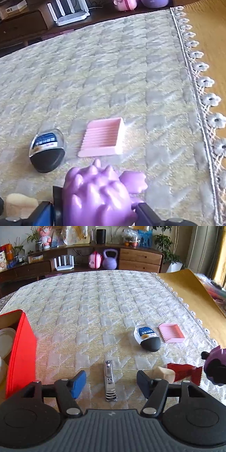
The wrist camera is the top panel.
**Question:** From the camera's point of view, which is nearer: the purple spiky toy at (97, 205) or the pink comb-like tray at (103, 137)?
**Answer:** The purple spiky toy

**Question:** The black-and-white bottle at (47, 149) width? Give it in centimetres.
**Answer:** 3.8 cm

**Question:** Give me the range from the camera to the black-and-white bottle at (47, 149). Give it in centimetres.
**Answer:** 26.2 cm

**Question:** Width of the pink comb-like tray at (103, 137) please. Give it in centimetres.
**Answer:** 4.3 cm

